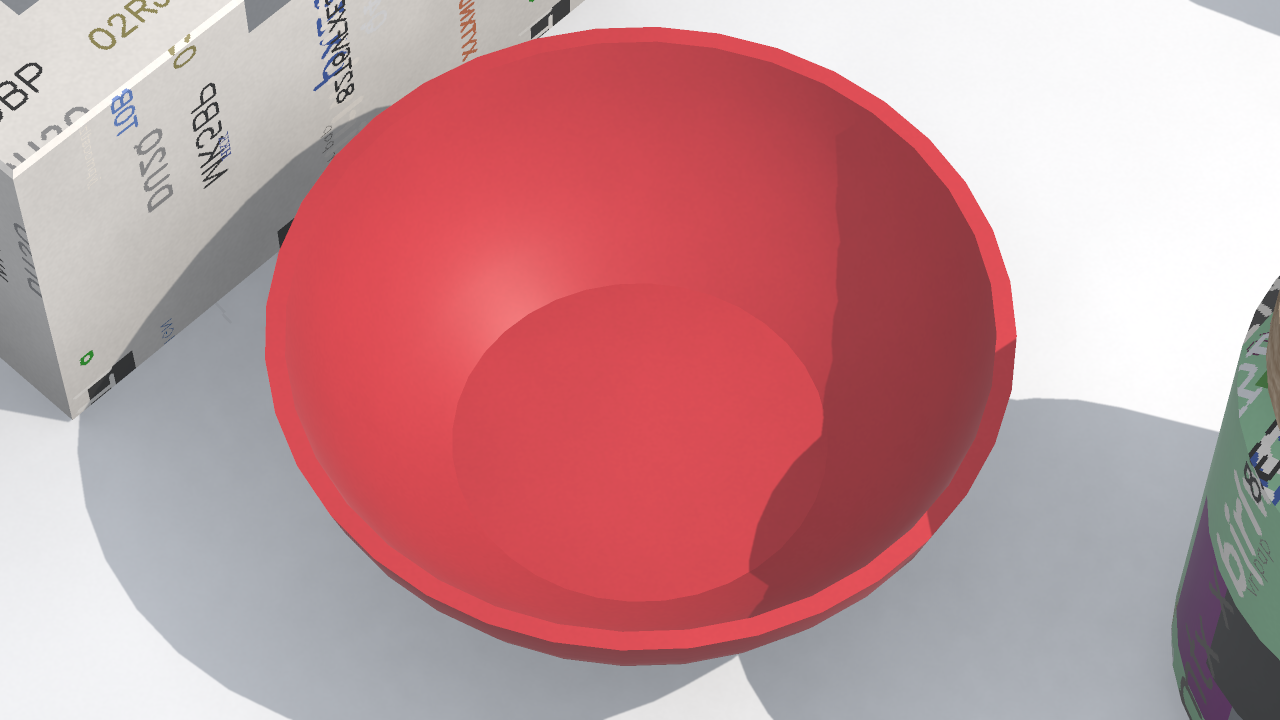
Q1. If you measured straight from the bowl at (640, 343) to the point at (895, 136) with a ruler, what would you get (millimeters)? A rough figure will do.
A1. 54 millimeters

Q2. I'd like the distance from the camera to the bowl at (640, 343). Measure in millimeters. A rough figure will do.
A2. 560 millimeters

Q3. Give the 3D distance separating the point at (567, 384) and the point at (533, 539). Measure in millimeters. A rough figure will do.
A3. 29 millimeters

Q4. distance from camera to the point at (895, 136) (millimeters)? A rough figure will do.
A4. 542 millimeters

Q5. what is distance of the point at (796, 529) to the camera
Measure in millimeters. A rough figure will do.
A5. 541 millimeters

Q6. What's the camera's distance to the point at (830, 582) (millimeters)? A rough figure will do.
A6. 520 millimeters

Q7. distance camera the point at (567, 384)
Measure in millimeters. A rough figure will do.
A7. 556 millimeters

